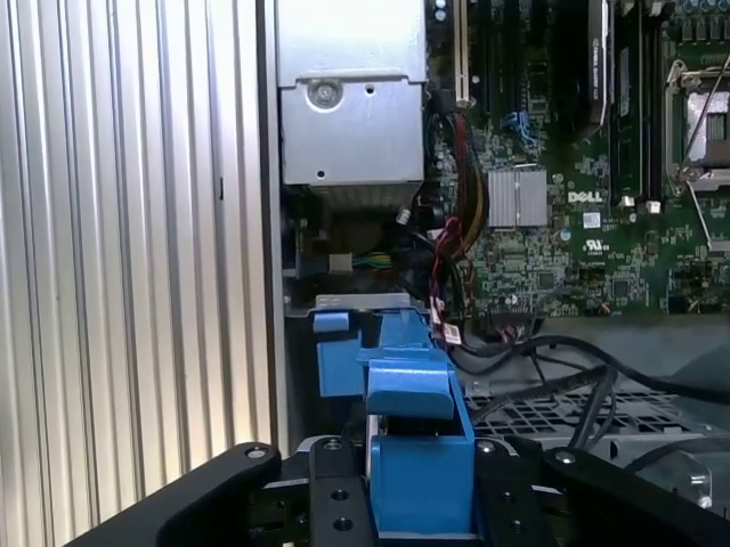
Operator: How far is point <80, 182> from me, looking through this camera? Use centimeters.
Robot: approx. 35.7 cm
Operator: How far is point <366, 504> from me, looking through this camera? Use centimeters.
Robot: approx. 8.7 cm
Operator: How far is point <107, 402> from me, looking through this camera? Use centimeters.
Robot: approx. 36.3 cm
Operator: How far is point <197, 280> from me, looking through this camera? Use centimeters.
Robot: approx. 36.6 cm
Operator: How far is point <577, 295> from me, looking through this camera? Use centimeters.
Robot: approx. 34.5 cm
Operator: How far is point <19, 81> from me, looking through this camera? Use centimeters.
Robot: approx. 35.5 cm
